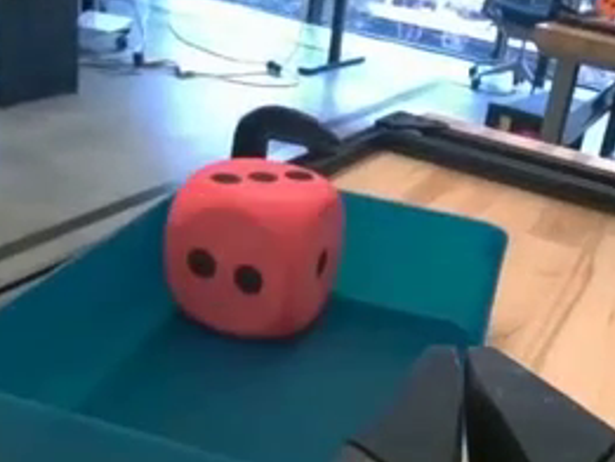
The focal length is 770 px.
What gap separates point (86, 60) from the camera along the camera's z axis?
4.375 metres

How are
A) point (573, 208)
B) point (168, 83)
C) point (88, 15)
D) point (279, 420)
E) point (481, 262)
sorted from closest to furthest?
point (279, 420) → point (481, 262) → point (573, 208) → point (168, 83) → point (88, 15)

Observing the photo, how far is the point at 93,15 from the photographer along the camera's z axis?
4827 mm

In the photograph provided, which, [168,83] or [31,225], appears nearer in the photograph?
[31,225]

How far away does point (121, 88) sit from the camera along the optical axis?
13.105 feet

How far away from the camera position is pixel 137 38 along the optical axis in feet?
15.588

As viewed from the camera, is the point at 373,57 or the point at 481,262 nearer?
the point at 481,262

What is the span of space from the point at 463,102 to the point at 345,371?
10.927ft

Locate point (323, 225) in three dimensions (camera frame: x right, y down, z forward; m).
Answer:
(0.010, -0.003, 0.425)

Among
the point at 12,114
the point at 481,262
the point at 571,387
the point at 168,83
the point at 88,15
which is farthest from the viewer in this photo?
the point at 88,15

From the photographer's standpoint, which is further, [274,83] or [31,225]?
[274,83]

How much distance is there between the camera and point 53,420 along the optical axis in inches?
10.07

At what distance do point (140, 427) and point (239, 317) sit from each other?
0.285ft

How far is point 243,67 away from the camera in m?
4.503

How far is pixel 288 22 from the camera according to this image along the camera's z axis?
5.057 meters

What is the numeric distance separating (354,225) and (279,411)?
138 mm

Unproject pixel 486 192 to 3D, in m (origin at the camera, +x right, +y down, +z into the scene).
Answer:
(0.168, -0.036, 0.701)

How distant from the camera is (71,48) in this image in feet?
12.193

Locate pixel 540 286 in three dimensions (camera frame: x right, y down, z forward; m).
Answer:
(0.167, 0.040, 0.531)

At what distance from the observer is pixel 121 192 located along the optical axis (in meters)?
2.802

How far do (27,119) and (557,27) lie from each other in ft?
7.798

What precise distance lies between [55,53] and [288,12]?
183.4 centimetres

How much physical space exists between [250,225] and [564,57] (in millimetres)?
1632
